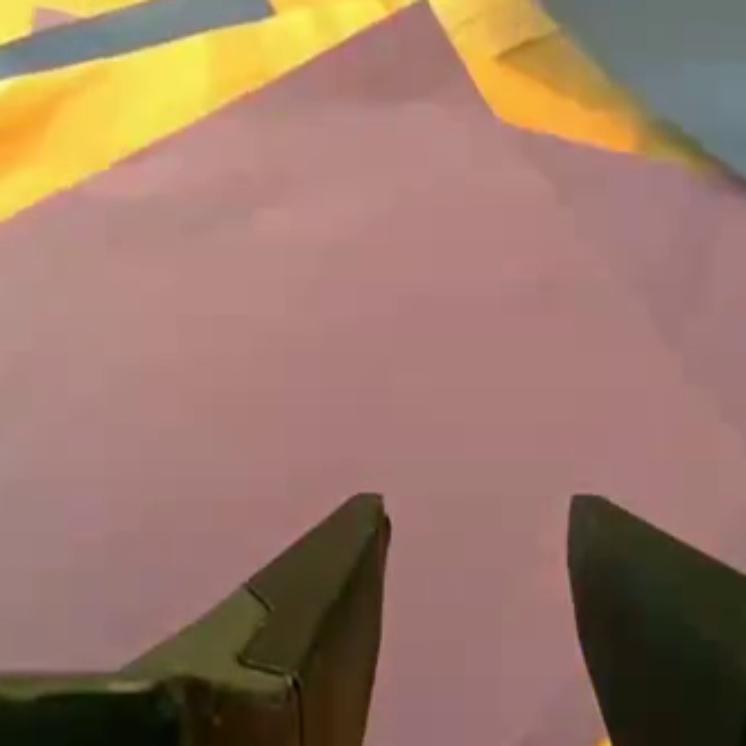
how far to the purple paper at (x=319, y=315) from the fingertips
Measured at the fingertips, my distance to the purple paper at (x=319, y=315) is 13.5 centimetres.
